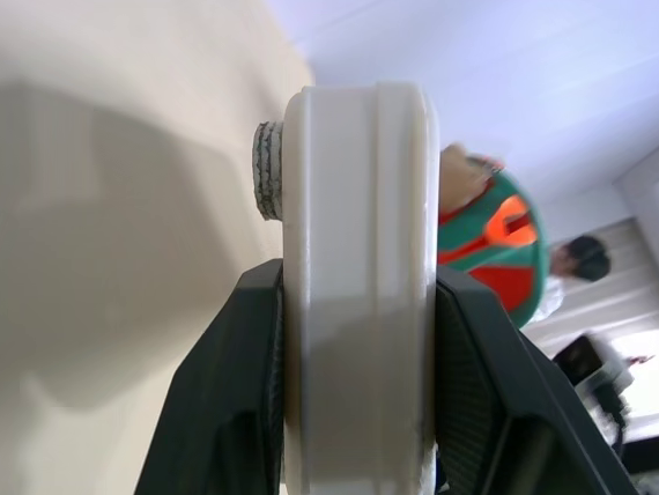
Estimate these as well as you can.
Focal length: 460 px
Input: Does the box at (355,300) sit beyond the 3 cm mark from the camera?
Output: yep
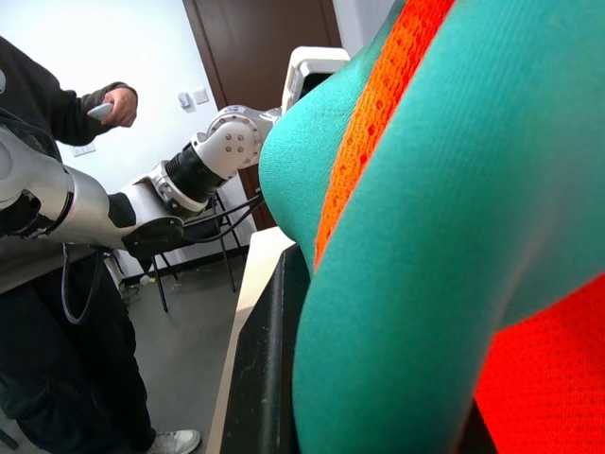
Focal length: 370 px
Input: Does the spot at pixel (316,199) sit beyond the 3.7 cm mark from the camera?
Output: yep
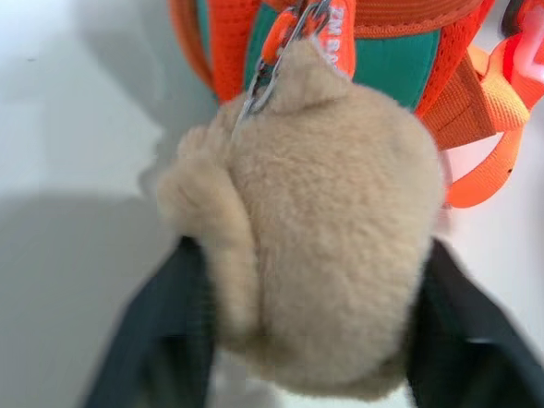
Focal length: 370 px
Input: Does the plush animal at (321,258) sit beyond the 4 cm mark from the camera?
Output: yep
